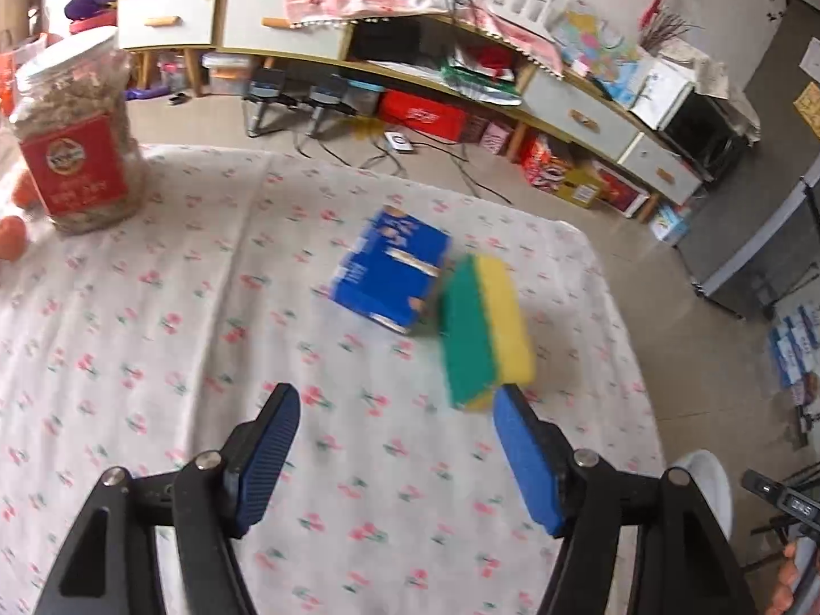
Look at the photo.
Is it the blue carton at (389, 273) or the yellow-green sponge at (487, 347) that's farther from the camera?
the blue carton
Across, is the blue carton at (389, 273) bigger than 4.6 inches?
no
